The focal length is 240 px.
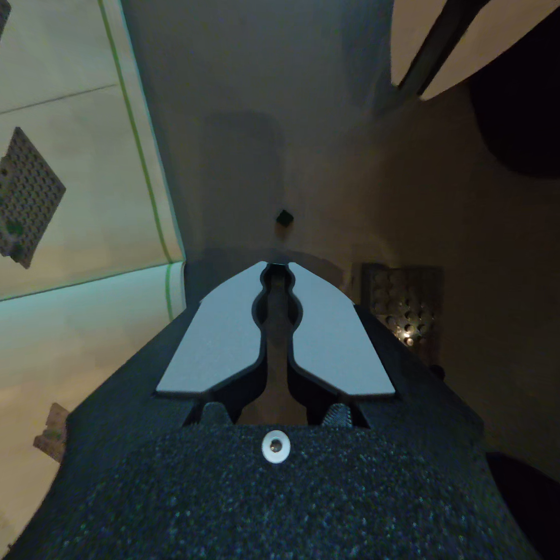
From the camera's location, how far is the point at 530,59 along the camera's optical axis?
11.9 centimetres

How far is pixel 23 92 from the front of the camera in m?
0.133

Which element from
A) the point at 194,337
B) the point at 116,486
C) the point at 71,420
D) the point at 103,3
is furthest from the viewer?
the point at 103,3

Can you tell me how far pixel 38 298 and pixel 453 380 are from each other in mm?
260

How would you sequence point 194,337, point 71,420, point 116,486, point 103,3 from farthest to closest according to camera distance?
point 103,3, point 71,420, point 194,337, point 116,486

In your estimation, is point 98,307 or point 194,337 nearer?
point 194,337

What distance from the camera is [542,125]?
0.404 feet

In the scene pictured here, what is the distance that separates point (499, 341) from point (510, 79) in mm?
147

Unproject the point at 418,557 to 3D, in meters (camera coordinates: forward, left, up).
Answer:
(0.036, -0.021, -0.043)

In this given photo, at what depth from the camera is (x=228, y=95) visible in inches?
5.38

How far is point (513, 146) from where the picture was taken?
13.1 cm

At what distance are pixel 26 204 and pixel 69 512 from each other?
170 millimetres

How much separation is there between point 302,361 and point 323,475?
0.030 m

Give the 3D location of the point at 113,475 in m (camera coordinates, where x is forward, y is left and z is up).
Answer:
(0.044, 0.031, -0.036)

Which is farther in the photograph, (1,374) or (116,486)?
(1,374)

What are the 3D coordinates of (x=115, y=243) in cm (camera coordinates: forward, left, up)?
(14.1, 9.7, 2.1)

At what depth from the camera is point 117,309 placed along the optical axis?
0.430 feet

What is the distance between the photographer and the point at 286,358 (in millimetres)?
155

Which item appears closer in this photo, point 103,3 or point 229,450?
point 229,450

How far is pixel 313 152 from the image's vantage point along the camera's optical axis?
0.141m

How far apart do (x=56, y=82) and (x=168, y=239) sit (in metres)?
0.103

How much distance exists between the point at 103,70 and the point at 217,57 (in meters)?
0.063

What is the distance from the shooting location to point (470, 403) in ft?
0.518
